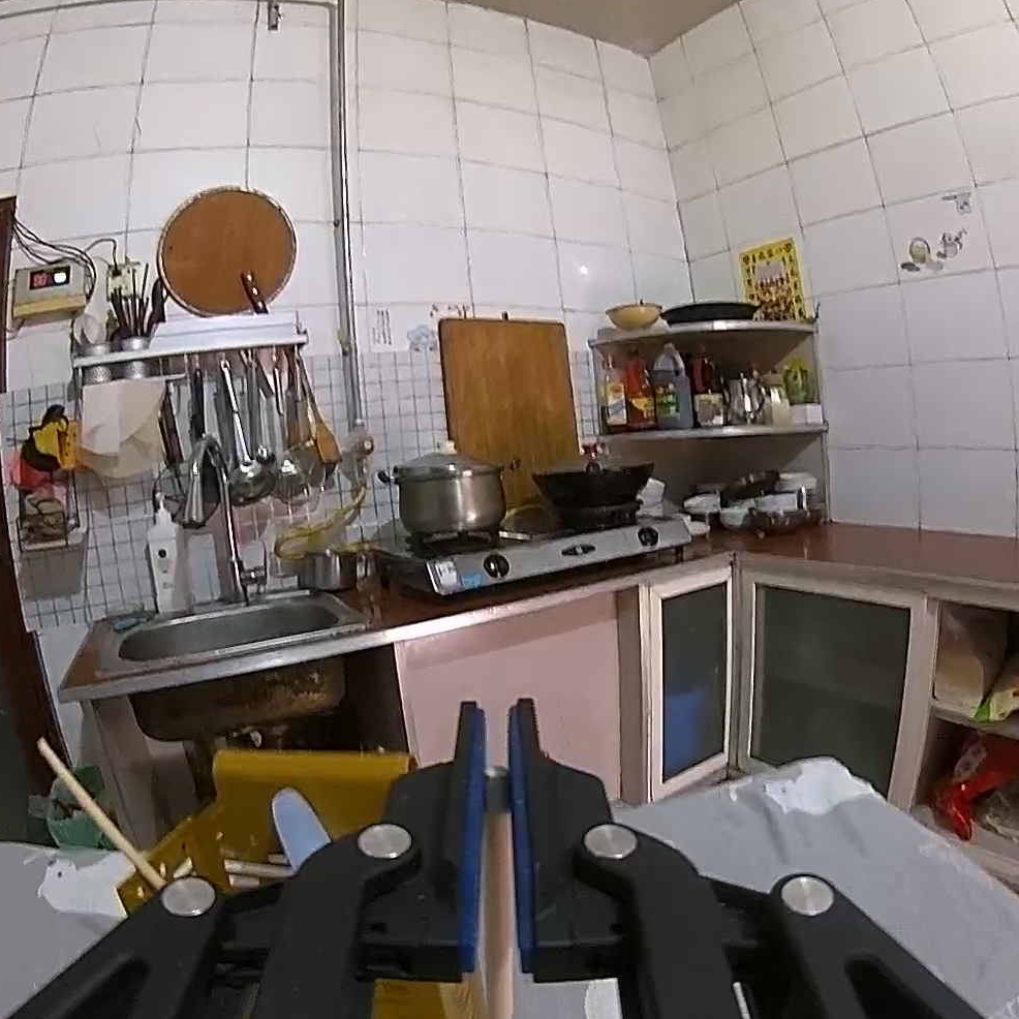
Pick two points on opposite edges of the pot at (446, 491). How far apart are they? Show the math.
True span: about 21.2 cm
Edge pixels: (443, 442), (451, 534)
Span in pixels = sqrt((451 - 443)^2 + (534 - 442)^2) = 92 px
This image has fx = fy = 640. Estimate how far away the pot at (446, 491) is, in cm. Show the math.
Distance = focal length * true span / span in pixels = 640 * 21.2 / 92 = 147.5 cm
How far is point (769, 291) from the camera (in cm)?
190.1
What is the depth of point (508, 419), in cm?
183.6
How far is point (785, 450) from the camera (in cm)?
196.5
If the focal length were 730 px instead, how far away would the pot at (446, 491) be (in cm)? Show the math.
Distance = focal length * true span / span in pixels = 730 * 21.2 / 92 = 168.2 cm
